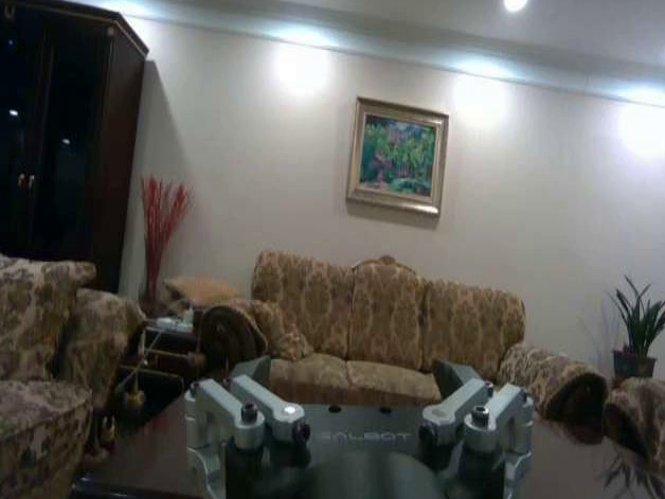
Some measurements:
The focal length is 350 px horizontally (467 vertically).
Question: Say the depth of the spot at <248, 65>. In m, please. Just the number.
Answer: 2.986

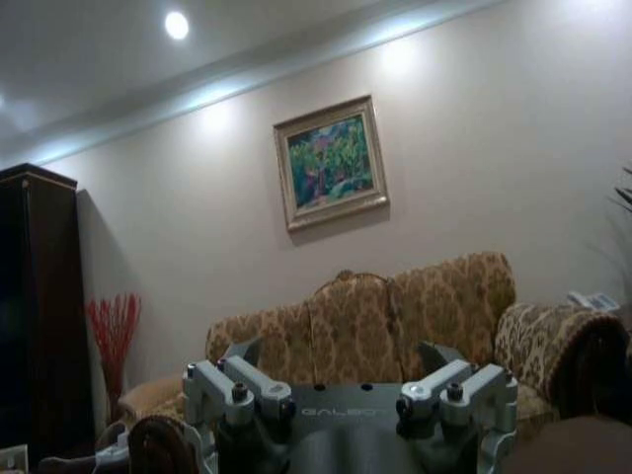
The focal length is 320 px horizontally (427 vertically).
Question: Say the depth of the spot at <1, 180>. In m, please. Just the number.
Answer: 2.423

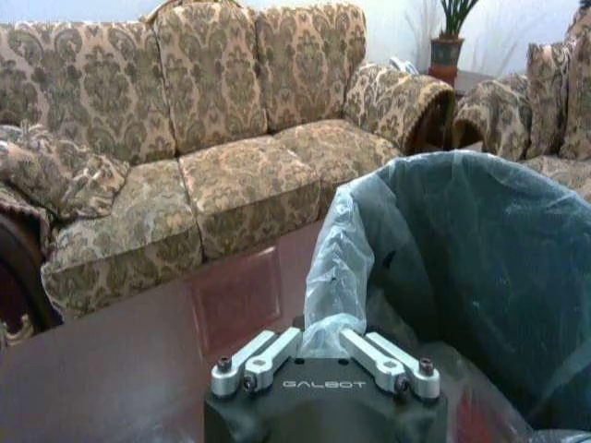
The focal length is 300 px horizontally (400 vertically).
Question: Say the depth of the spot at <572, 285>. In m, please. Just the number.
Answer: 0.242

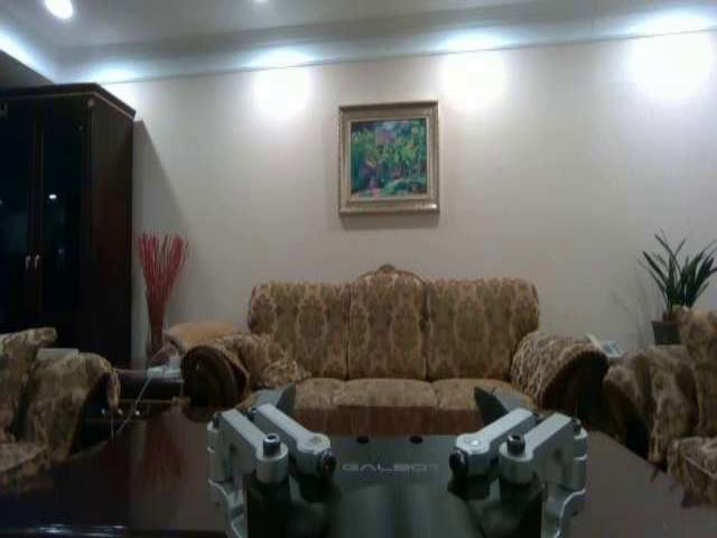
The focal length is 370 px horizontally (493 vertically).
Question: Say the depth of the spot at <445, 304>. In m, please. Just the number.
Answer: 2.542

